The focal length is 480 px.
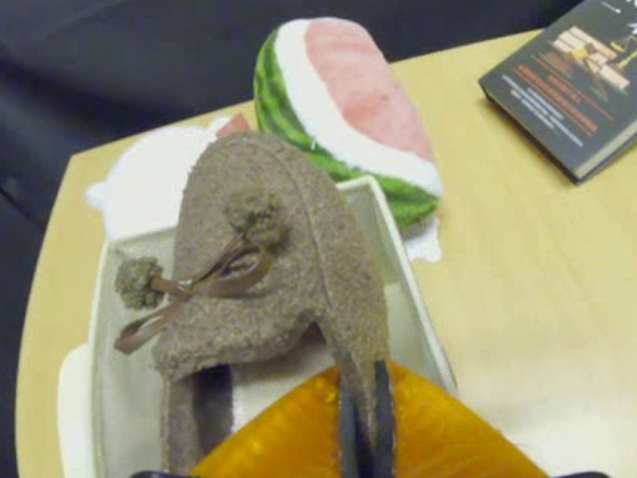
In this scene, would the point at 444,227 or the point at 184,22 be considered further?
the point at 184,22

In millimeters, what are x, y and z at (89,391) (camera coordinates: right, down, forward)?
(-134, 107, 240)

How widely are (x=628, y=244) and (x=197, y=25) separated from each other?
2.175 feet

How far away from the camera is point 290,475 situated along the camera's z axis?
9.1 centimetres

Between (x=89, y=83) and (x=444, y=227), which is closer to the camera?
(x=444, y=227)

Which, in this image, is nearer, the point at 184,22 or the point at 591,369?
the point at 591,369

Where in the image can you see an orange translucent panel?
[432,444]

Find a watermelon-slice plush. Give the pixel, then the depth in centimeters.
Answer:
(351,111), 38.9 centimeters

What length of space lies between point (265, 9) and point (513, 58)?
381 mm

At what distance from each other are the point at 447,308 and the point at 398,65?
426 mm

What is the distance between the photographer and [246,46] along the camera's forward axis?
0.681 meters

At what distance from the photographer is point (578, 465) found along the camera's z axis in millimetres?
266

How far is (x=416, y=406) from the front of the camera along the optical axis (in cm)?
12.2

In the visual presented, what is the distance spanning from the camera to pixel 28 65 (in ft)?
2.098

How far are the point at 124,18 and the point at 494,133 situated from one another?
56.8 cm

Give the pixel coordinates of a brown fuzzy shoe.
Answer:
(254, 267)

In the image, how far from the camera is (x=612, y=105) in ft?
1.276

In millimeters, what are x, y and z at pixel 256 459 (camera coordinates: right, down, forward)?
(-16, 59, 98)

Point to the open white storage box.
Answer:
(110,363)

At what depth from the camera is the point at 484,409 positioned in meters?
0.323

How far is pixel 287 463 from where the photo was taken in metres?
0.096
